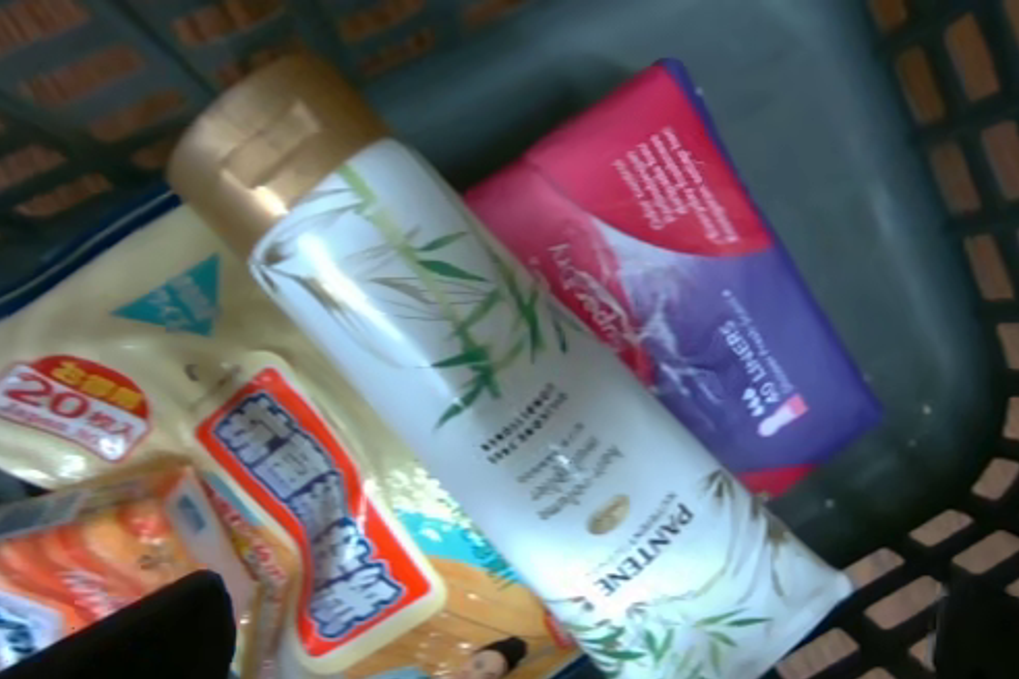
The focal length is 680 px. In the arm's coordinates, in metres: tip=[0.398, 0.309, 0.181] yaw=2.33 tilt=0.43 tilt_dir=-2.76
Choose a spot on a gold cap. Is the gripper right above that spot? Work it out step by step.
Gold cap: at (276, 150)
Going straight down, the gripper lands at: (523, 495)
Offset right in the picture ≈ -0.054 m
Offset up in the picture ≈ 0.079 m
Picture right, in the arm's axes = (cos(yaw), sin(yaw)) = (cos(2.33), sin(2.33)) = (-0.688, 0.725)
Picture up, in the arm's axes = (-sin(yaw), cos(yaw)) = (-0.725, -0.688)
Move = offset right × picture right + offset up × picture up = -0.054 × (-0.688, 0.725) + 0.079 × (-0.725, -0.688) = (-0.020, -0.094) m
Goal = tip + move = (0.398, 0.309) + (-0.020, -0.094) = (0.378, 0.215) m
Length of the move = √((-0.020)² + (-0.094)²) = 0.096 m
Lined up (within 0.02 m)? 0.096 ≥ 0.02, so no
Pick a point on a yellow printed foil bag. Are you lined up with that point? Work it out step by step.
Yellow printed foil bag: at (158, 355)
Going straight down, the gripper lands at: (523, 495)
Offset right in the picture ≈ -0.101 m
Offset up in the picture ≈ 0.033 m
Picture right, in the arm's axes = (cos(yaw), sin(yaw)) = (cos(2.33), sin(2.33)) = (-0.688, 0.725)
Picture up, in the arm's axes = (-sin(yaw), cos(yaw)) = (-0.725, -0.688)
Move = offset right × picture right + offset up × picture up = -0.101 × (-0.688, 0.725) + 0.033 × (-0.725, -0.688) = (0.046, -0.096) m
Goal = tip + move = (0.398, 0.309) + (0.046, -0.096) = (0.444, 0.213) m
Length of the move = √(0.046² + (-0.096)²) = 0.106 m
Lined up (within 0.02 m)? 0.106 ≥ 0.02, so no
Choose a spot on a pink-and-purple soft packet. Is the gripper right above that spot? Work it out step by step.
Pink-and-purple soft packet: at (707, 290)
Going straight down, the gripper lands at: (523, 495)
Offset right in the picture ≈ 0.056 m
Offset up in the picture ≈ 0.052 m
Picture right, in the arm's axes = (cos(yaw), sin(yaw)) = (cos(2.33), sin(2.33)) = (-0.688, 0.725)
Picture up, in the arm's axes = (-sin(yaw), cos(yaw)) = (-0.725, -0.688)
Move = offset right × picture right + offset up × picture up = 0.056 × (-0.688, 0.725) + 0.052 × (-0.725, -0.688) = (-0.076, 0.005) m
Goal = tip + move = (0.398, 0.309) + (-0.076, 0.005) = (0.322, 0.314) m
Length of the move = √((-0.076)² + 0.005²) = 0.076 m
Lined up (within 0.02 m)? 0.076 ≥ 0.02, so no
